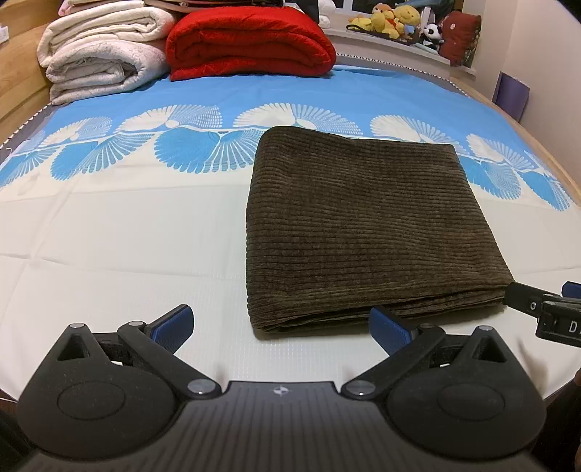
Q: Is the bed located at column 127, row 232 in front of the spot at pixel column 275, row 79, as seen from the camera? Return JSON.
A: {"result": true}
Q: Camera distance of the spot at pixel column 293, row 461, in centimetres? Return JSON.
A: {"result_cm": 3.7}
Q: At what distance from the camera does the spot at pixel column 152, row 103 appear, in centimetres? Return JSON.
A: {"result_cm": 59.8}
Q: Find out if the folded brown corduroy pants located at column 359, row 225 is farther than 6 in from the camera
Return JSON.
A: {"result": true}
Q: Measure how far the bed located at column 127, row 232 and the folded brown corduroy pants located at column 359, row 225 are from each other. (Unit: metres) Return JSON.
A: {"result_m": 0.280}
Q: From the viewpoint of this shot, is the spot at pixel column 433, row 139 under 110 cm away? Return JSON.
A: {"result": true}
